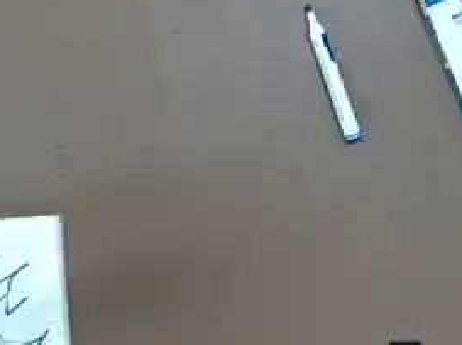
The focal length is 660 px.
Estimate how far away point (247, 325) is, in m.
0.638
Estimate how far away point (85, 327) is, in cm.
63.7
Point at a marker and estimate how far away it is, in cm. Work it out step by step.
Pixel: (334, 76)
Edges: (307, 5), (354, 141)
Apparent size = √((354 - 307)² + (141 - 5)²) = 144 px
Actual size ≈ 13.6 cm
Distance = focal length · actual size / apparent size = 660 · 13.6 / 144 = 62.3 cm
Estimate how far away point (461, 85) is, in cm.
61.7
